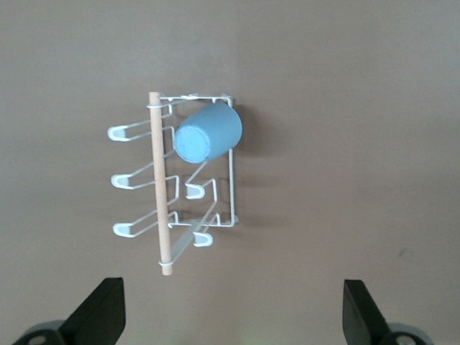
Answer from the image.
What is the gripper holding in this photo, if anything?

Nothing

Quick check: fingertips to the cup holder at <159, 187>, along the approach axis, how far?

12.9 inches.

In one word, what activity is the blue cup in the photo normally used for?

Drinking

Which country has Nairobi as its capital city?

Kenya

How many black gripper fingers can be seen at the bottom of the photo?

Two

